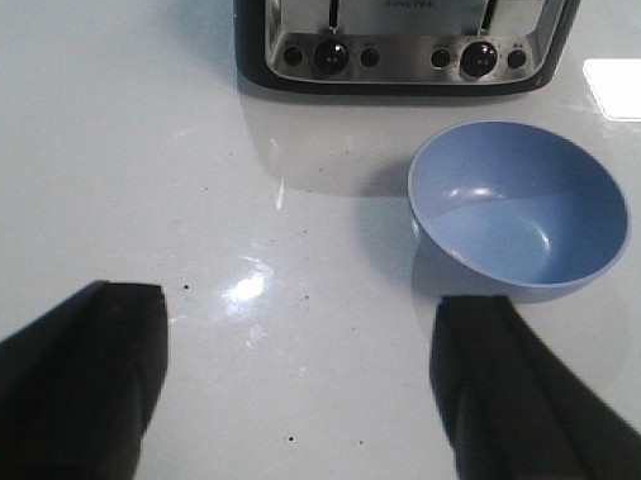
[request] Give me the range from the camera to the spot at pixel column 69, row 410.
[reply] Around 8.3 cm.
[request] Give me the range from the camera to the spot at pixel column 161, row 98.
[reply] Around 50.5 cm.
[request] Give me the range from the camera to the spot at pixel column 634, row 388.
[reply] Around 37.7 cm.
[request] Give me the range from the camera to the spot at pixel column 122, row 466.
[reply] Around 8.9 cm.
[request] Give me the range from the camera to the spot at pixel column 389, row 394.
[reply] Around 36.8 cm.
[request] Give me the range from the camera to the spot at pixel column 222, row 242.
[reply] Around 42.3 cm.
